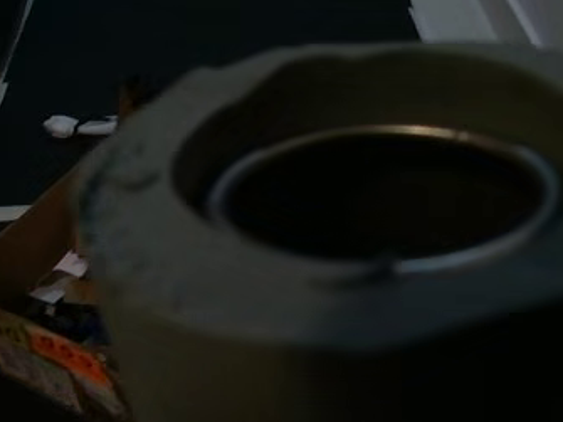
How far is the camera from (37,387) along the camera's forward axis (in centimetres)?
93.6

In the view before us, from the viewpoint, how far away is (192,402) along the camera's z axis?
63 mm

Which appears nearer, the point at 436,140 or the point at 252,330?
the point at 252,330

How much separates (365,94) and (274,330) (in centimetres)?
4.2

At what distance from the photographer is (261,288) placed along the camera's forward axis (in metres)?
0.060

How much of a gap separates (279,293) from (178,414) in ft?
0.054

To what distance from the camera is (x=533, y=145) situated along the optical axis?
0.268 ft

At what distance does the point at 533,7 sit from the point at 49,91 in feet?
3.277

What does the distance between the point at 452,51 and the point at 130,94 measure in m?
0.984

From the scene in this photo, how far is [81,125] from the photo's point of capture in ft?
4.470

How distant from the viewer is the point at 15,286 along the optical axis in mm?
958

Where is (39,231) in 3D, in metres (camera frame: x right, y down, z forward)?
(-0.341, 0.030, 0.974)

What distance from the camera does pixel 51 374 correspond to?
34.53 inches

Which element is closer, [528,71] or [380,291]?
[380,291]

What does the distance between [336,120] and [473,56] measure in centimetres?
1.9

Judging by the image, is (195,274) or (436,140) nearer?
(195,274)

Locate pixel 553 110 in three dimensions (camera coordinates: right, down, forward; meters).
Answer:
(0.031, -0.011, 0.079)

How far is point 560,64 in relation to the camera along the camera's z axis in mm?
82

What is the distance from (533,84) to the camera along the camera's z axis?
8.1cm

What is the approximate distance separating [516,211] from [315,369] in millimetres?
37

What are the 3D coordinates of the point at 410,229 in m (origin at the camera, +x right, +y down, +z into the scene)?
(0.017, 0.003, 0.090)
